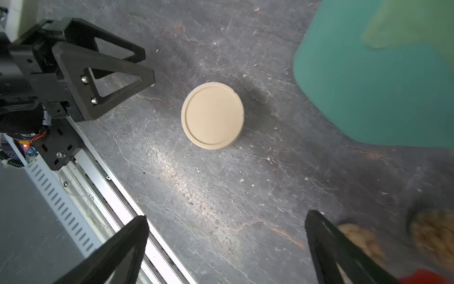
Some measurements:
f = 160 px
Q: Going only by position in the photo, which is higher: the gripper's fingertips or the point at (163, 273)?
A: The gripper's fingertips.
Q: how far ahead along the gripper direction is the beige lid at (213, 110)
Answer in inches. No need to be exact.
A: 5 in.
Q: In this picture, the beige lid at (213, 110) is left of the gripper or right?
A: Left.
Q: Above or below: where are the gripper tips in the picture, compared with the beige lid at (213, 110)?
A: Below.
